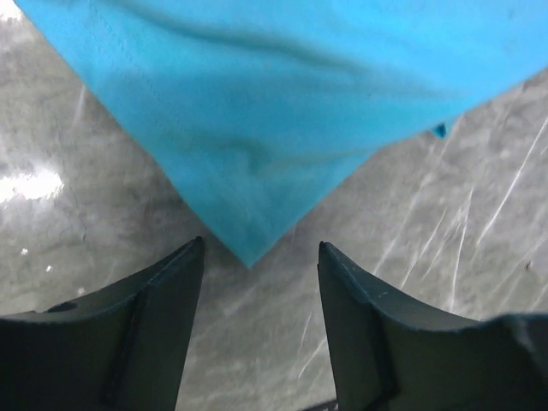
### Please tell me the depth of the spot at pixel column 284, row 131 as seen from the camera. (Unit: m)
0.15 m.

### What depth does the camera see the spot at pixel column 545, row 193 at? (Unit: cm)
25 cm.

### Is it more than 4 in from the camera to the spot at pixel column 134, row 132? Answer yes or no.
Yes.

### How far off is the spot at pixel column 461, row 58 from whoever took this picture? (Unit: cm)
17 cm.

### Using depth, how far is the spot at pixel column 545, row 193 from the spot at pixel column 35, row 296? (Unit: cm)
33 cm.

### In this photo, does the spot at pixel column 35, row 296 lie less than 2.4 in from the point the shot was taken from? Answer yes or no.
No.

